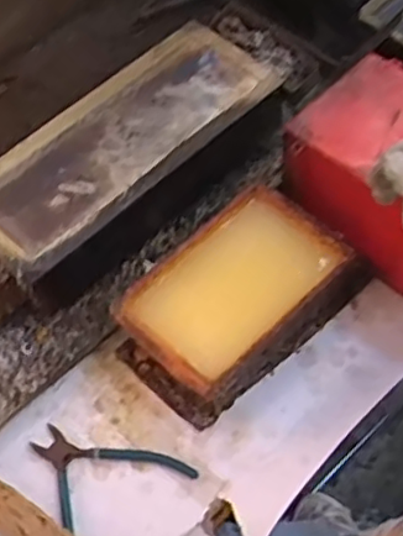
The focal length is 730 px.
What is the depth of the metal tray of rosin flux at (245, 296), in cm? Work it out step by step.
Edges: (143, 382), (321, 225)
Actual size ~ 22.5 cm
Size in pixels = sqrt((321 - 143)**2 + (382 - 225)**2) = 237 px
Distance = focal length * actual size / size in pixels = 730 * 22.5 / 237 = 69.3 cm
